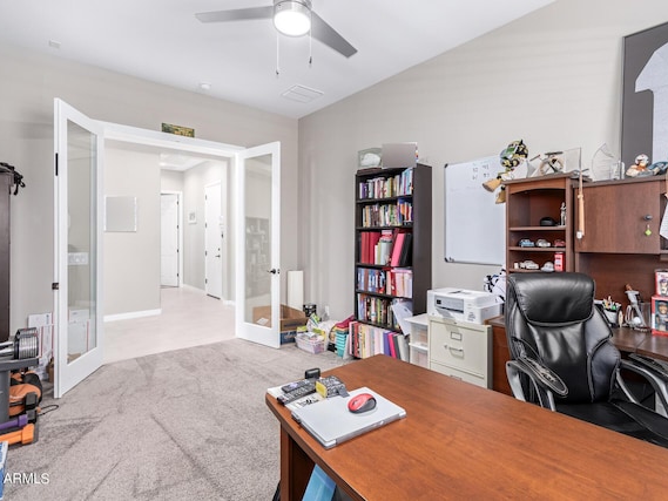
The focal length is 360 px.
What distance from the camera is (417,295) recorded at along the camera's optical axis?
128 inches

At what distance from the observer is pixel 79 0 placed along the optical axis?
2.63 meters

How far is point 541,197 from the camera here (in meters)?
2.60

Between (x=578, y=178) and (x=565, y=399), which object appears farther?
(x=578, y=178)

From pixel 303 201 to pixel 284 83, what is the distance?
1.60 meters

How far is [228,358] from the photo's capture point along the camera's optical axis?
12.4 feet

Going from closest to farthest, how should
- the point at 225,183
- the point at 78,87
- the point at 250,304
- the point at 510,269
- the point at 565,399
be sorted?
the point at 565,399 → the point at 510,269 → the point at 78,87 → the point at 250,304 → the point at 225,183

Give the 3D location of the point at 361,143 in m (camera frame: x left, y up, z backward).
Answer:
(-0.32, 1.26, -4.21)

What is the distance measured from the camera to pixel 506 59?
286cm

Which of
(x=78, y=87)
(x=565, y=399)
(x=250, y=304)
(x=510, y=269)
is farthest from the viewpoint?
(x=250, y=304)

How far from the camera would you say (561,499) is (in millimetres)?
746

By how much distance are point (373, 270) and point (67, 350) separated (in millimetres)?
2805

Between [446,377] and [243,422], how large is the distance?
5.35ft

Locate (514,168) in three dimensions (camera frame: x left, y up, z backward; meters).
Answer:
(-1.38, 0.63, -2.69)

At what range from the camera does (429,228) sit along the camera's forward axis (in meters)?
3.39

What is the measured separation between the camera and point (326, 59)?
11.3 feet

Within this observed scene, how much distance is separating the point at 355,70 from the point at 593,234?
2.70m

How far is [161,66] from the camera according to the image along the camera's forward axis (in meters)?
3.61

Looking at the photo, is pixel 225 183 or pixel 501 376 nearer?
pixel 501 376

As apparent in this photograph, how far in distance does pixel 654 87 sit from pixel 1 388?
447 centimetres

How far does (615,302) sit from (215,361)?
345 cm

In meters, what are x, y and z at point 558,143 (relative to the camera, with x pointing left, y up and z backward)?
(-1.64, 0.78, -2.57)
